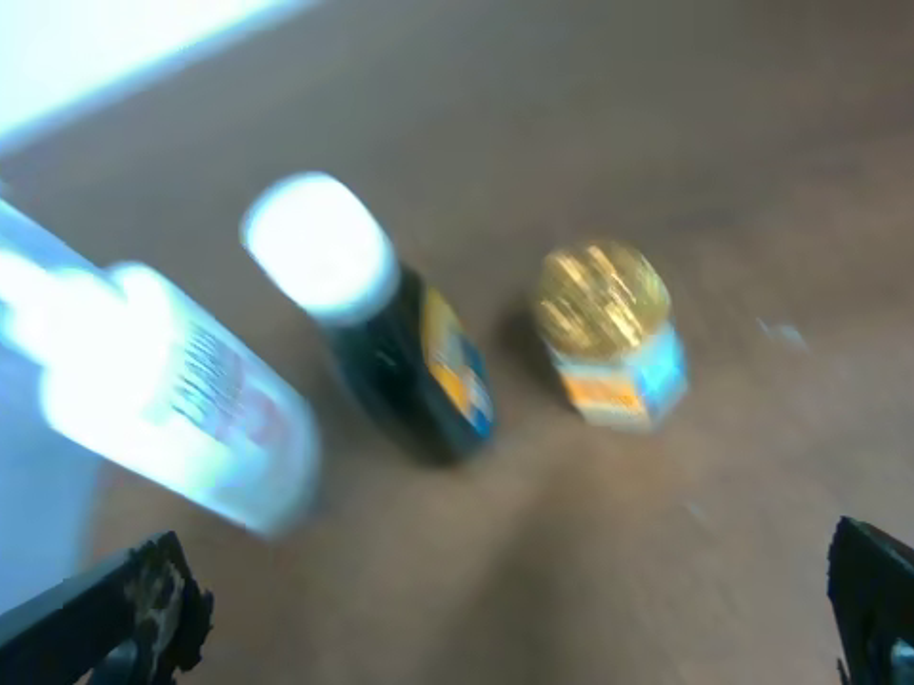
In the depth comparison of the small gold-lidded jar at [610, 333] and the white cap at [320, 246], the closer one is the white cap.
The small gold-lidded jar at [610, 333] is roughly 3.9 centimeters across.
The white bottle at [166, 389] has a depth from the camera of 18.0 centimeters.
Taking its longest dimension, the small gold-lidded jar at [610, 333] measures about 6.6 centimeters.
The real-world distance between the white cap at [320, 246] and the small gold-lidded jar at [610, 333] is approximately 8.7 centimeters.
